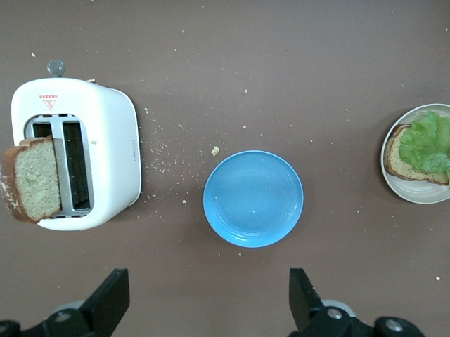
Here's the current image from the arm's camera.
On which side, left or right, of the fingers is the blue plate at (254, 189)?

I'm going with right.

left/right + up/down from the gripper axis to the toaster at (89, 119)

Move 18.0 cm left and 11.6 cm up.

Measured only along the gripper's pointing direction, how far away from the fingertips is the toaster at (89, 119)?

Approximately 22.1 cm.

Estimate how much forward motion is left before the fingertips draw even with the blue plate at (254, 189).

38.8 cm more.

